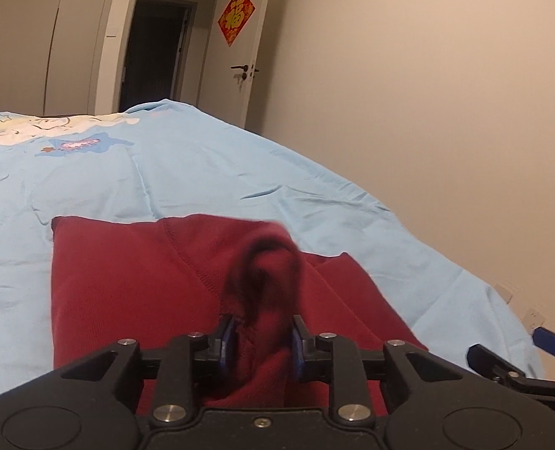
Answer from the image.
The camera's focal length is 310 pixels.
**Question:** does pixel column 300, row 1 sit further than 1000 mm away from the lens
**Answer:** yes

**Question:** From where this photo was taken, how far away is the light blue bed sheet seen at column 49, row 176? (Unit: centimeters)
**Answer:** about 46.4 cm

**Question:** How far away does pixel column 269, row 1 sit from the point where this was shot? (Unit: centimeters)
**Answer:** about 249.0 cm

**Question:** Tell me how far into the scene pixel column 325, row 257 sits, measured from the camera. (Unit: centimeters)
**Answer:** about 35.1 cm

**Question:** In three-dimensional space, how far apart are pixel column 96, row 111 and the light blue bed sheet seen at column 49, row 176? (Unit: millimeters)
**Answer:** about 2461 mm

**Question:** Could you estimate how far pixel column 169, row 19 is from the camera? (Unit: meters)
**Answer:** about 3.616 m

